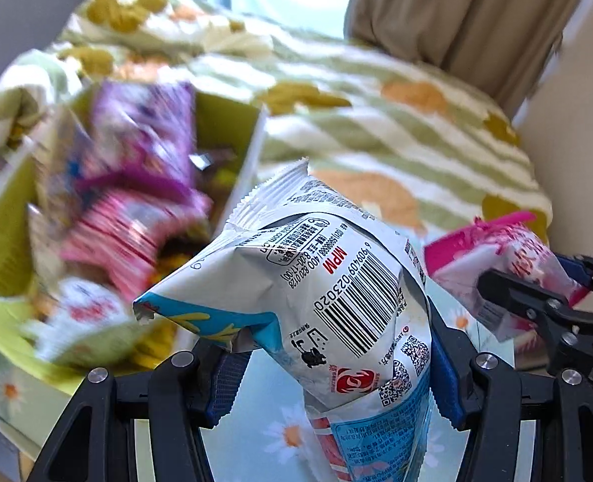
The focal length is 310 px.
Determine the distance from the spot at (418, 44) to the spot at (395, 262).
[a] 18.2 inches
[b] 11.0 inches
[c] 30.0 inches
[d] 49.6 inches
[d]

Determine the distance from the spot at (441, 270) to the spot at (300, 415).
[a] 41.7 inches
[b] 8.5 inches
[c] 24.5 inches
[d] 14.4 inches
[b]

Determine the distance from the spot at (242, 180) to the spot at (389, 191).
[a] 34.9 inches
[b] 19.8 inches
[b]

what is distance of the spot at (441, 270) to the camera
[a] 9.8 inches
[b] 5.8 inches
[b]

